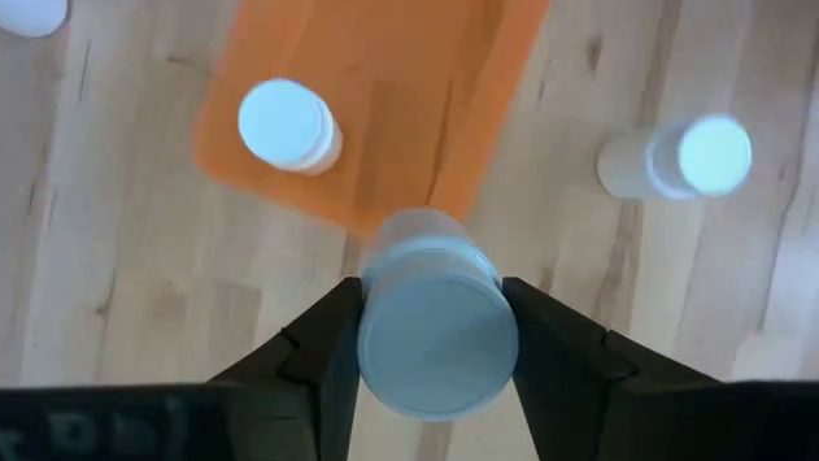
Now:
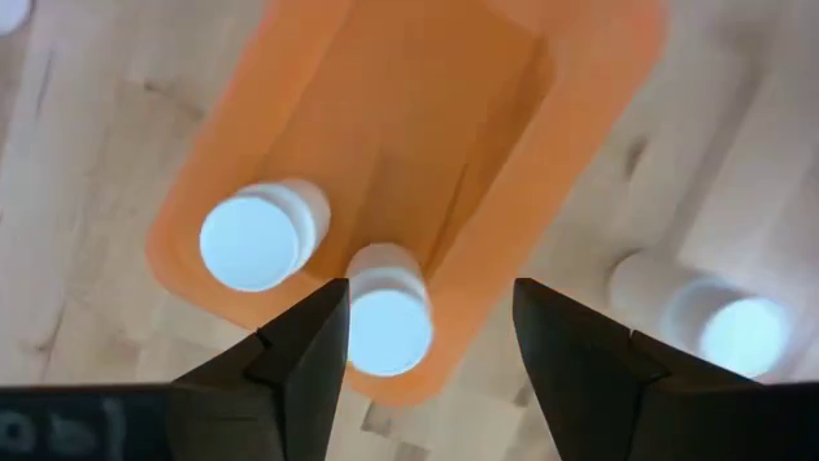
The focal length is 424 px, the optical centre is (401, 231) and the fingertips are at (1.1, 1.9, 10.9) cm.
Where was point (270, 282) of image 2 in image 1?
[305, 156]
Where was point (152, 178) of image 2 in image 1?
[182, 133]
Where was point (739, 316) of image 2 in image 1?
[707, 132]
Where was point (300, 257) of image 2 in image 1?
[324, 145]
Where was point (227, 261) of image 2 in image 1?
[265, 140]
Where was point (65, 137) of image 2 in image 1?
[105, 110]
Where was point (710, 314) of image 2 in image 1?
[681, 138]
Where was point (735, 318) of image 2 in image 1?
[704, 135]
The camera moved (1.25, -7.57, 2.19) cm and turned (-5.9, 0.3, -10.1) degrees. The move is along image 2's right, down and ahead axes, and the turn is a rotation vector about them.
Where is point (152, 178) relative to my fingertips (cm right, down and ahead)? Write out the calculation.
Same point in image 1: (182, 133)
Lens distortion: small
Without the rotation = (182, 133) rotated by (5.9, -0.3, 10.1) degrees = (197, 47)
Parallax in y = 47 - 178 = -131 px
Pixels from centre = 47 - 231 = -184 px
Depth = (focal length · move down - pixels from centre · move ahead) / parallax = (424 · (-7.57) - (-184) · 2.19) / (-131) = (-3209.68 - (-402.96)) / (-131) = -2806.72 / (-131) = 21.4 cm
Right of the camera ≈ -12.7 cm
Down from the camera ≈ -2.7 cm
From the fingertips = (right, down, depth) - fingertips = (-12.7, -2.7, 21.4) - (1.1, 1.9, 10.9) = (-13.8, -4.6, 10.5) cm
If I closed now, would that point be between the fingertips? no
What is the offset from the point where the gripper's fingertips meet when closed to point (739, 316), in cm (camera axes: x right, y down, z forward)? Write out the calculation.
Same point in image 1: (707, 132)
Lens distortion: small
Without the rotation = (707, 132) rotated by (5.9, -0.3, 10.1) degrees = (727, 142)
Parallax in y = 142 - 316 = -174 px
Pixels from centre = 142 - 231 = -89 px
Depth = (focal length · move down - pixels from centre · move ahead) / parallax = (424 · (-7.57) - (-89) · 2.19) / (-174) = (-3209.68 - (-194.91)) / (-174) = -3014.77 / (-174) = 17.3 cm
Right of the camera ≈ 14.0 cm
Down from the camera ≈ 3.6 cm
From the fingertips = (right, down, depth) - fingertips = (14.0, 3.6, 17.3) - (1.1, 1.9, 10.9) = (12.9, 1.7, 6.4) cm
If I closed now, would that point be between the fingertips? no
